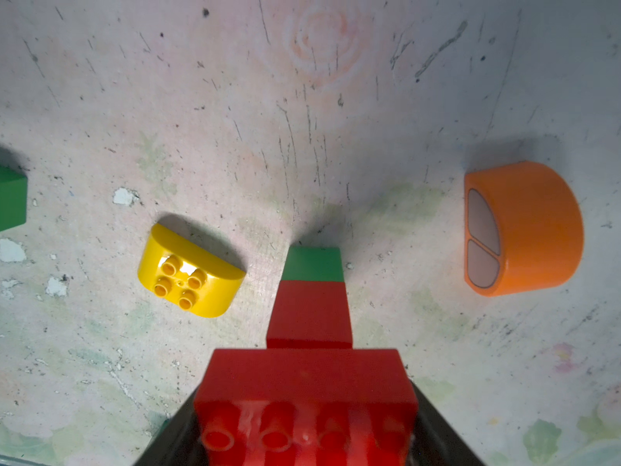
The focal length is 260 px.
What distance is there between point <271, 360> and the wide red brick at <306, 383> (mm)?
12 millimeters.
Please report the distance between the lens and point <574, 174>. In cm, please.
14.8 centimeters.
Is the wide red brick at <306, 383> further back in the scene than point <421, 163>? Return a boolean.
False
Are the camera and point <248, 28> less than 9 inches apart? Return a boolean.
True
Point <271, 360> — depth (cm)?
7.3 centimeters.
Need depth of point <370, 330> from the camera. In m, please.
0.185 meters.
